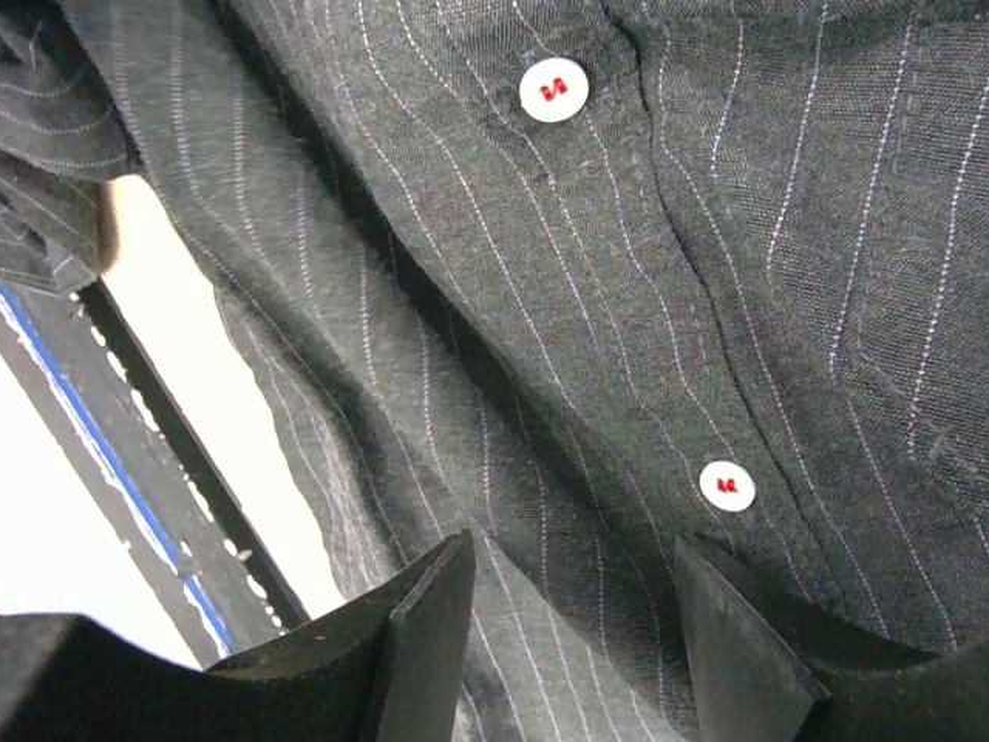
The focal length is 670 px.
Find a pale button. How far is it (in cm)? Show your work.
Location: (552, 85)
Edges: (519, 90), (587, 90)
Apparent size = 587 - 519 = 68 px
Actual size ≈ 1.3 cm
Distance from the camera = focal length * actual size / apparent size = 670 * 1.3 / 68 = 12.8 cm
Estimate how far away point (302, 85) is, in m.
0.154
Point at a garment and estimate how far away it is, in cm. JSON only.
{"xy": [839, 269], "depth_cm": 11.2}
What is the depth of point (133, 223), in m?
0.234
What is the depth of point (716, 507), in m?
0.145
